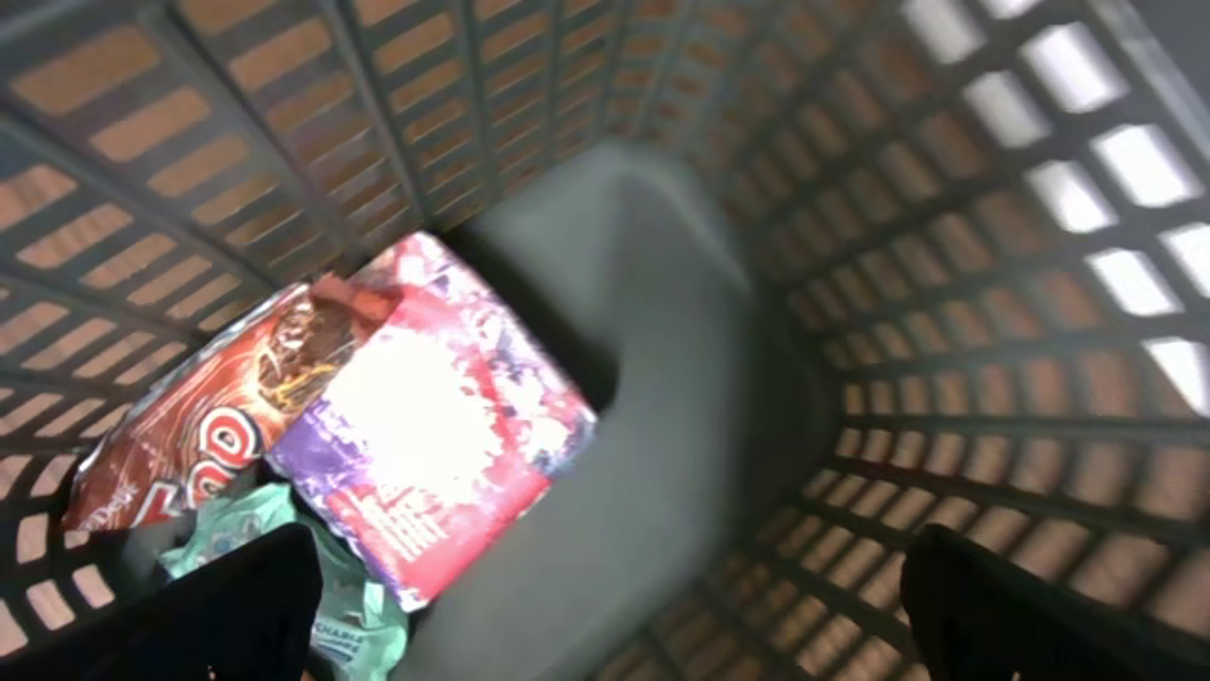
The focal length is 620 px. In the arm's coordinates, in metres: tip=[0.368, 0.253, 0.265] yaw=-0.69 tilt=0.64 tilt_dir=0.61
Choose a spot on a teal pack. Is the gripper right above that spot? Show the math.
Teal pack: at (360, 632)
Spot straight below the gripper: (525, 477)
Gap right in the image ≈ -0.070 m
Gap up in the image ≈ -0.069 m
Image right, in the arm's axes = (cos(yaw), sin(yaw)) = (cos(-0.69), sin(-0.69)) = (0.771, -0.637)
Image up, in the arm's axes = (-sin(yaw), cos(yaw)) = (0.637, 0.771)
Move = gap right × image right + gap up × image up = -0.070 × (0.771, -0.637) + (-0.069) × (0.637, 0.771) = (-0.098, -0.009) m
New position = tip + move = (0.368, 0.253) + (-0.098, -0.009) = (0.270, 0.244) m
Distance to move = √((-0.098)² + (-0.009)²) = 0.098 m
Lined up (within 0.02 m)? 0.098 ≥ 0.02, so no
